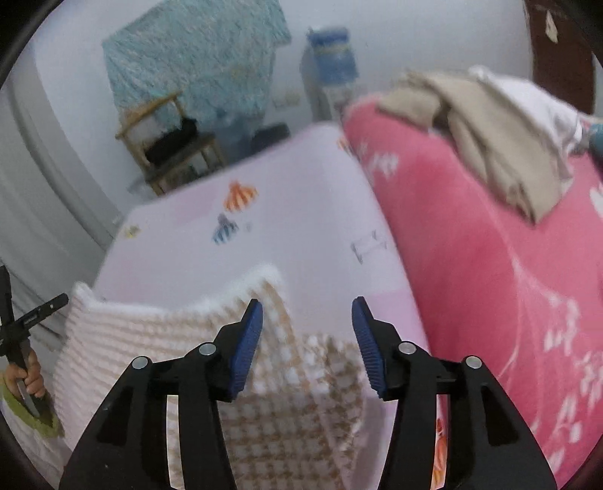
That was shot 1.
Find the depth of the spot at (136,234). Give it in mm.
409

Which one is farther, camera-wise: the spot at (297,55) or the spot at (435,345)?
spot at (297,55)

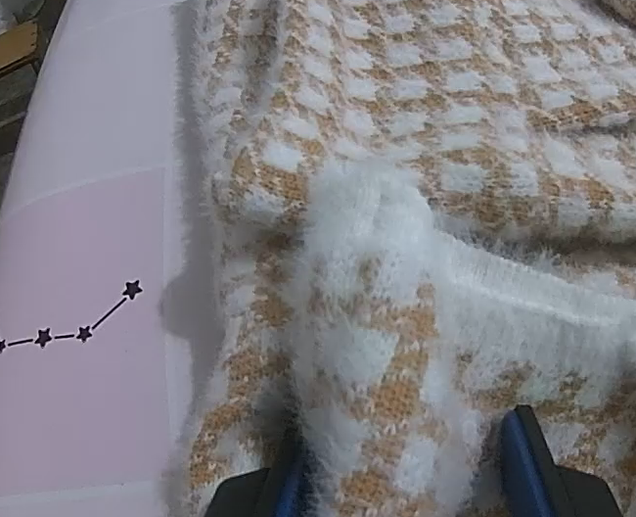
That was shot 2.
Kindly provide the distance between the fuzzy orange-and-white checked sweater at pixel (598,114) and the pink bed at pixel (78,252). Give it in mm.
145

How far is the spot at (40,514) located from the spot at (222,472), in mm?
61

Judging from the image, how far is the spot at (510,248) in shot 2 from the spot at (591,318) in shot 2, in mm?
22

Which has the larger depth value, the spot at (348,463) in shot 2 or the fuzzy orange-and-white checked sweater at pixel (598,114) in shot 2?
fuzzy orange-and-white checked sweater at pixel (598,114) in shot 2

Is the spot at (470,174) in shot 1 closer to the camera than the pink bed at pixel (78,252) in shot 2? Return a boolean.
false

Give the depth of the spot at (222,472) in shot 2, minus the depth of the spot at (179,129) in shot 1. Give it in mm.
-823

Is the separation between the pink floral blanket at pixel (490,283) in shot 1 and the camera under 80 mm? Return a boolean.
false

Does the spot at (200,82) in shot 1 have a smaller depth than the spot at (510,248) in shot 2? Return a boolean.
false

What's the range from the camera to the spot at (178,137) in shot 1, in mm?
938

